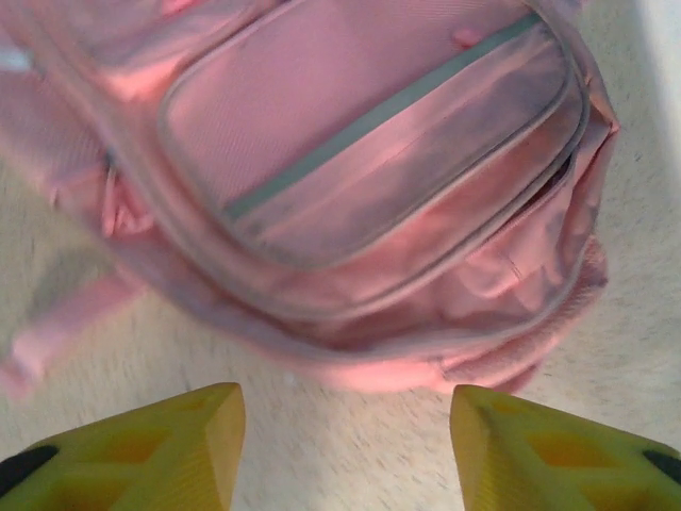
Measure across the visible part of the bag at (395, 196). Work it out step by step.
True size: about 31.7 cm
Edge pixels: (46, 196), (600, 196)
Size in pixels = 600 - 46 = 554 px
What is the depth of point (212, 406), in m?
0.08
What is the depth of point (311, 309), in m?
0.21
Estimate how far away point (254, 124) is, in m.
0.23
